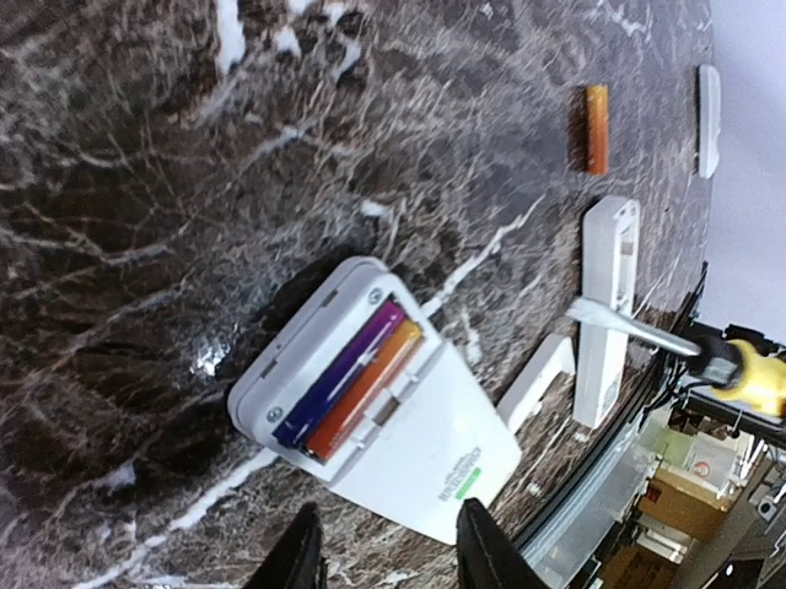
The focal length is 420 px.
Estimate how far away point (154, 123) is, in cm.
6.9
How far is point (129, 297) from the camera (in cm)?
7.6
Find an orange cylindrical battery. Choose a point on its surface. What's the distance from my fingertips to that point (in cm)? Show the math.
Where the fingertips would meet: pixel (392, 518), depth ≈ 9.2 cm
Orange cylindrical battery: pixel (402, 344), depth ≈ 10.9 cm
Ahead = object depth - fingertip depth = 10.9 - 9.2 = 1.7 cm
Right of the fingertips ≈ 0.3 cm
Down from the fingertips ≈ -4.1 cm
Distance = sqrt(ahead^2 + right^2 + down^2) = sqrt(1.7^2 + 0.3^2 + (-4.1)^2) = 4.4 cm
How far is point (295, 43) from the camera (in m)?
0.082
